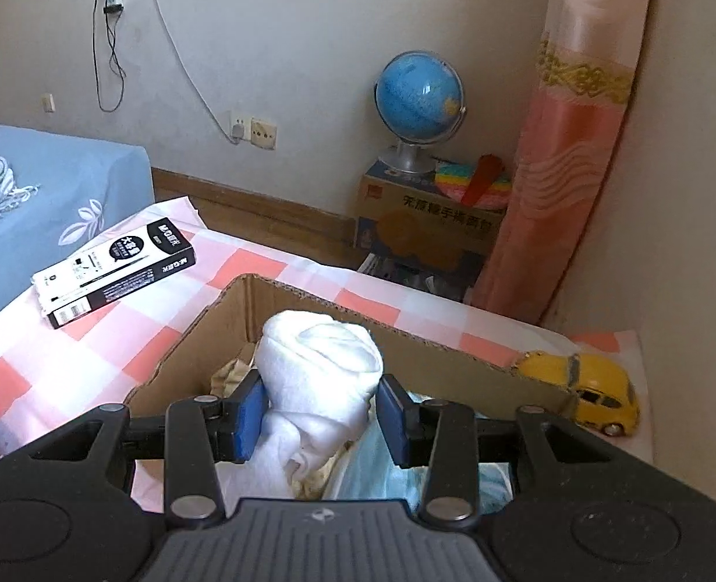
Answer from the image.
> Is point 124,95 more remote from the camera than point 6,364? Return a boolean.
True
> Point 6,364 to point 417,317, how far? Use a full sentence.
The estimated distance from point 417,317 to point 6,364 is 35.8 cm.
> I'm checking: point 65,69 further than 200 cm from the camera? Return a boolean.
False
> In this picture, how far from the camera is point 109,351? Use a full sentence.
The depth of point 109,351 is 30.3 cm.
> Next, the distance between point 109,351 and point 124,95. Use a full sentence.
The estimated distance from point 124,95 to point 109,351 is 142.4 cm.
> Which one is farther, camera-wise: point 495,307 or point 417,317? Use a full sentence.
Of point 495,307 and point 417,317, the one sitting further away is point 495,307.
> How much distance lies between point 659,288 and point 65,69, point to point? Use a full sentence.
A straight line from point 659,288 to point 65,69 would be 198.0 cm long.
